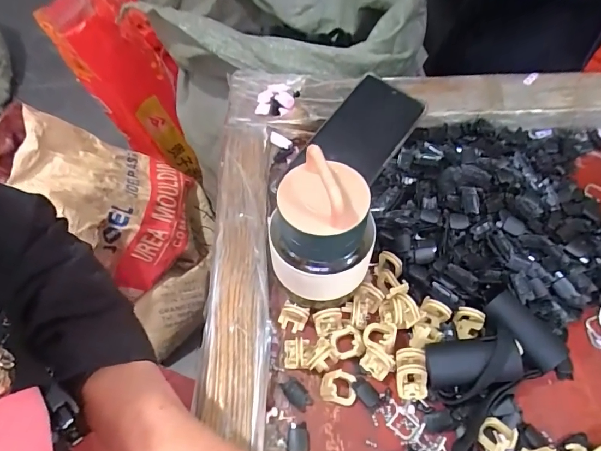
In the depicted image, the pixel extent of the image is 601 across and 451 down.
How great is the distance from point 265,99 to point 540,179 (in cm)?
29.1

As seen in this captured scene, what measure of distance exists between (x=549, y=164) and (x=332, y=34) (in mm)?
483

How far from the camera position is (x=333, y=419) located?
289 mm

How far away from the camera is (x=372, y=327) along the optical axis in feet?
1.034

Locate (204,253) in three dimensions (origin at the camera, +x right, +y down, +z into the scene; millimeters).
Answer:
(-211, 61, 914)

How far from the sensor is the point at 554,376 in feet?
0.976

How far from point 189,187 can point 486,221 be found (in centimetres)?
68.6

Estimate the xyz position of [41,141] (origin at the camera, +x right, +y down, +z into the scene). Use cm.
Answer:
(-43.2, -14.1, 70.4)

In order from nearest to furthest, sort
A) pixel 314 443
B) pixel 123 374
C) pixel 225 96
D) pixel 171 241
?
pixel 123 374 < pixel 314 443 < pixel 225 96 < pixel 171 241

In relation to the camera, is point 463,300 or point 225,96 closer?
point 463,300

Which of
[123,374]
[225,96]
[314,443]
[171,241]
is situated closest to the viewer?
[123,374]

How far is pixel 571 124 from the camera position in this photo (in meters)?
0.418

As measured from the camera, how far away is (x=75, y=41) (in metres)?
0.675

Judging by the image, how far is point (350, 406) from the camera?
11.49 inches

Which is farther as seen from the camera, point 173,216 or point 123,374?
point 173,216

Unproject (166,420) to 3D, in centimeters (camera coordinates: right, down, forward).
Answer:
(-6.9, 10.1, 21.4)

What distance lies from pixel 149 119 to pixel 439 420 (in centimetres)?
79.1

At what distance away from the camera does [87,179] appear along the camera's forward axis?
2.430 feet

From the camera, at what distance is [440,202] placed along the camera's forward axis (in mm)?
348

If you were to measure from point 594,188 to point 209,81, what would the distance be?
0.541m

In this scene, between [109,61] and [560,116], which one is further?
[109,61]

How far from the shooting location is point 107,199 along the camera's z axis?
759 mm

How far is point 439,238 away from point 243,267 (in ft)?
0.548
